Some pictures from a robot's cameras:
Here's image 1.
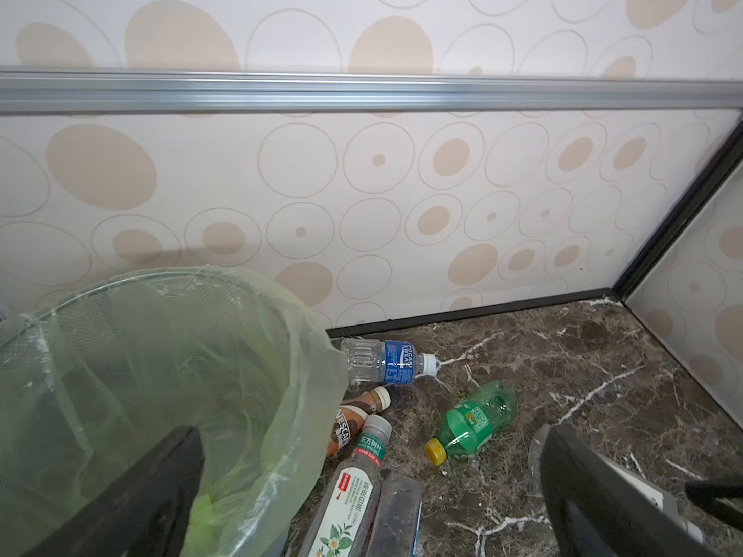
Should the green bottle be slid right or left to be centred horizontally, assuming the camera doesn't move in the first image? Left
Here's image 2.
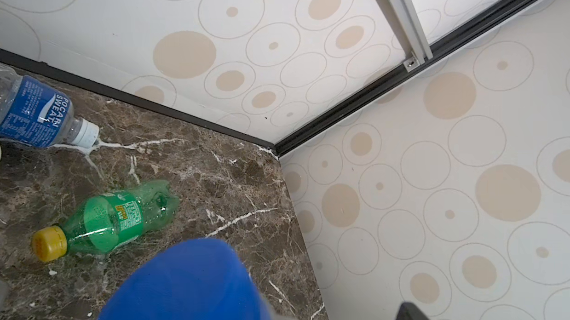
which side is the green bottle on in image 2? Left
